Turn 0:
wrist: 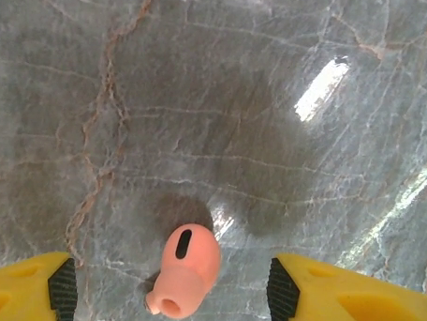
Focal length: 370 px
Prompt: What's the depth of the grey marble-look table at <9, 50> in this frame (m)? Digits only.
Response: 0.078

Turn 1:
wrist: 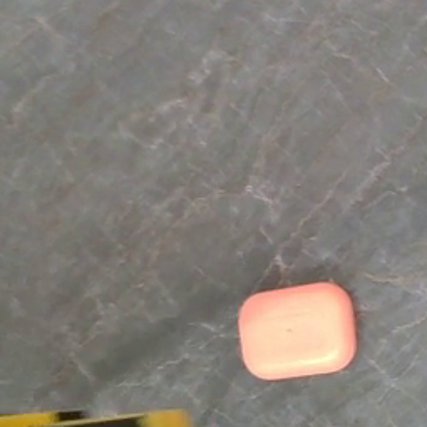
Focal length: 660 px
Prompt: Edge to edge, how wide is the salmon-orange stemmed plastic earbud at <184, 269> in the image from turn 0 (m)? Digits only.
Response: 0.015

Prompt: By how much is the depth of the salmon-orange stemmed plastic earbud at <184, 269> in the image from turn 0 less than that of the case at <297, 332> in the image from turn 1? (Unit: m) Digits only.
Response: 0.229

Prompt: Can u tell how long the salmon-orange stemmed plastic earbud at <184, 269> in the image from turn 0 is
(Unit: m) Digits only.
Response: 0.026

